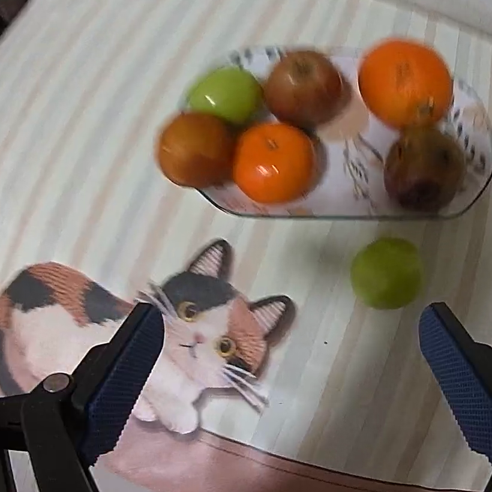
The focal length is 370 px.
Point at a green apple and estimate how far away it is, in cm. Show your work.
Location: (228, 93)
Edge pixels: (197, 82), (260, 104)
Size in pixels = sqrt((260 - 197)^2 + (104 - 82)^2) = 67 px
True size: about 5.2 cm
Depth = focal length * true size / size in pixels = 370 * 5.2 / 67 = 28.7 cm
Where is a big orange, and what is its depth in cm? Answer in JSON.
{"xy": [405, 83], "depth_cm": 25.2}
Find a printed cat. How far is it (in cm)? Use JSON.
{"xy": [51, 312], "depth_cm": 26.9}
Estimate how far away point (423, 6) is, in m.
0.369
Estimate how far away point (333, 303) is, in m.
0.279
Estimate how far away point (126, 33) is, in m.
0.358
